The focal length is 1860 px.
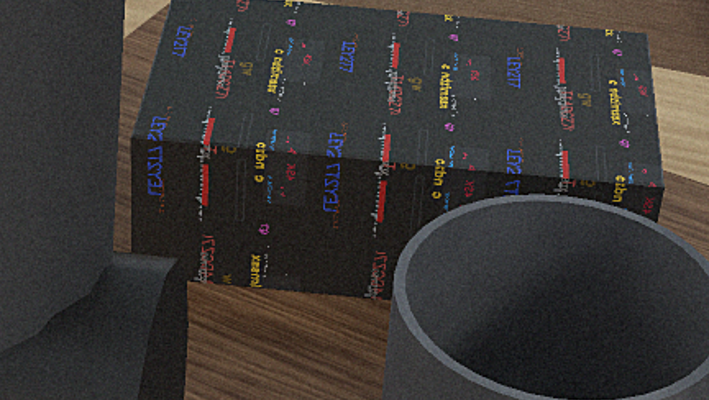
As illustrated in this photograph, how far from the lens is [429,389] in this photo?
18.31 inches

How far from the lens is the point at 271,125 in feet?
1.968

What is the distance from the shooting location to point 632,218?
51.1 centimetres

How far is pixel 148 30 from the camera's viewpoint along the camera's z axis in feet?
2.472

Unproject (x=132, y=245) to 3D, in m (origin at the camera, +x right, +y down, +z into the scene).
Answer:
(-0.074, 0.015, 0.616)

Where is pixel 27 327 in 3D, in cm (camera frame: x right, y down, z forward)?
(-5.8, 2.2, 32.7)

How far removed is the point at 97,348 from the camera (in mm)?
327

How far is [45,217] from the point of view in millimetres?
322

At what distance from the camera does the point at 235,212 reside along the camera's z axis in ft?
1.984

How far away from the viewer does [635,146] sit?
23.78 inches

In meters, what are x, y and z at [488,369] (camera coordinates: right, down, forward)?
(0.040, 0.050, 0.549)

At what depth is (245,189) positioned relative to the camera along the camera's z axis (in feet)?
1.966
